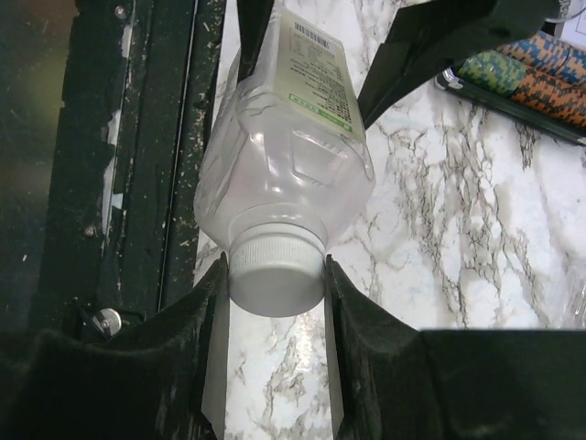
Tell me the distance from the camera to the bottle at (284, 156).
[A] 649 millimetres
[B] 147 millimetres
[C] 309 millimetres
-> [B] 147 millimetres
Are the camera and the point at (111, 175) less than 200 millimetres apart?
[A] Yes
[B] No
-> [B] No
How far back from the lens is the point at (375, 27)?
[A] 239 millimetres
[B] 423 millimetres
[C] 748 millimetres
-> [B] 423 millimetres
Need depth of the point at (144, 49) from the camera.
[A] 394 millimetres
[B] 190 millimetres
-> [A] 394 millimetres
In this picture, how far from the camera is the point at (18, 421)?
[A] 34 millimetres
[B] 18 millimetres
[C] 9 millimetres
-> [A] 34 millimetres
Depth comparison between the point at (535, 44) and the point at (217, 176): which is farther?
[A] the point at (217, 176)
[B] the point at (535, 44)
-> [B] the point at (535, 44)
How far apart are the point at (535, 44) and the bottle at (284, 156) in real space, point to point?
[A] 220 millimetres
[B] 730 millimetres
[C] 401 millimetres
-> [C] 401 millimetres
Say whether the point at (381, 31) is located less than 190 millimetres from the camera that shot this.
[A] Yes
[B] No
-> [B] No
